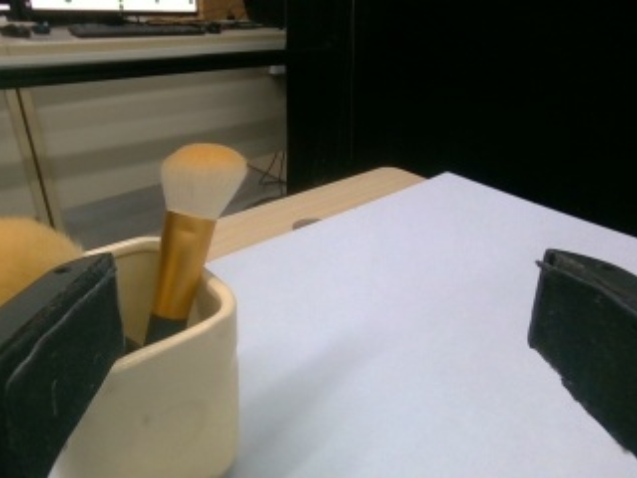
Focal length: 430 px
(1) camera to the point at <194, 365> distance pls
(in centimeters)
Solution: approximately 16.6 cm
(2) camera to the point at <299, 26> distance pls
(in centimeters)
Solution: approximately 127.9 cm
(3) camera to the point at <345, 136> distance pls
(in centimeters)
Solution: approximately 152.0 cm
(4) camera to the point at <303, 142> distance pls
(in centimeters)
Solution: approximately 145.2 cm
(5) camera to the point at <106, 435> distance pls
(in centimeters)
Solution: approximately 15.0 cm
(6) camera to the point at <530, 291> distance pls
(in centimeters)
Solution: approximately 39.9 cm
